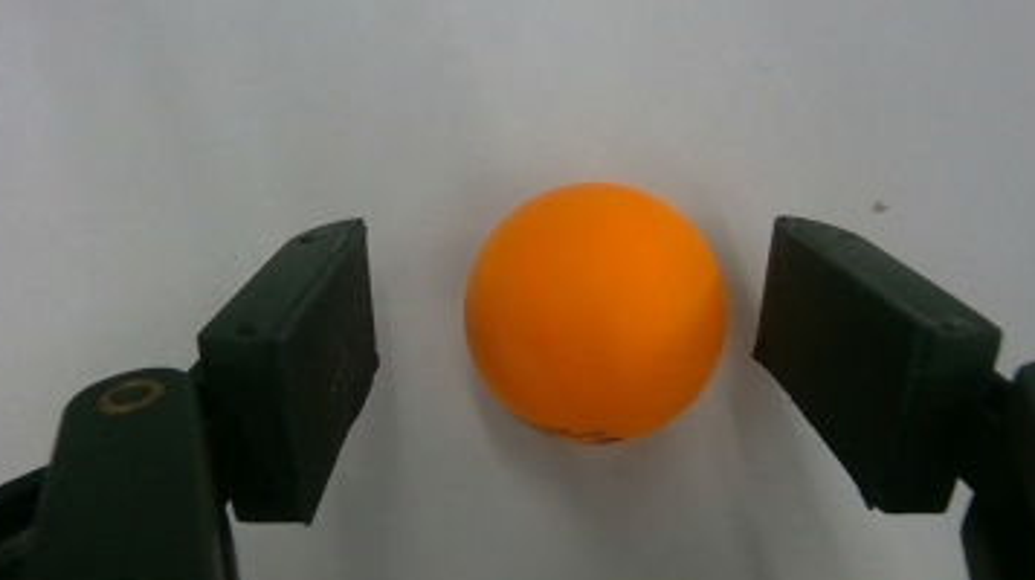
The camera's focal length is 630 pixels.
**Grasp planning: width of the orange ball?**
Best guess: 3.8 centimetres.

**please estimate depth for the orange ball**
Estimated at 8.5 centimetres.

